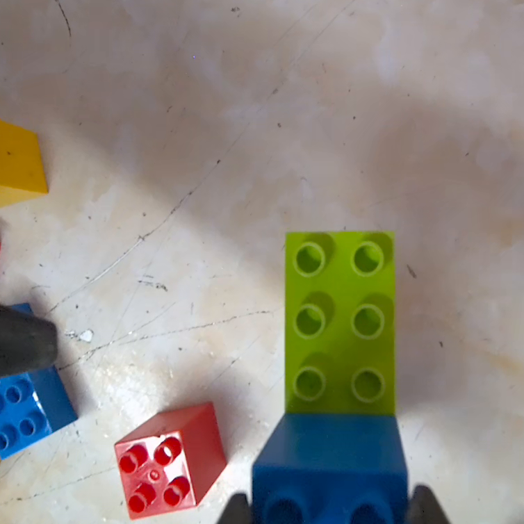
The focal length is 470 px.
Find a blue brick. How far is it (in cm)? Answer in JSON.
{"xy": [328, 469], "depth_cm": 9.1}
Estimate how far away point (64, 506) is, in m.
0.246
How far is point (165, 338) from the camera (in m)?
0.238
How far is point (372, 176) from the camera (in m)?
0.224
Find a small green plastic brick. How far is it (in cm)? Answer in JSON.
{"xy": [342, 266], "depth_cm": 13.1}
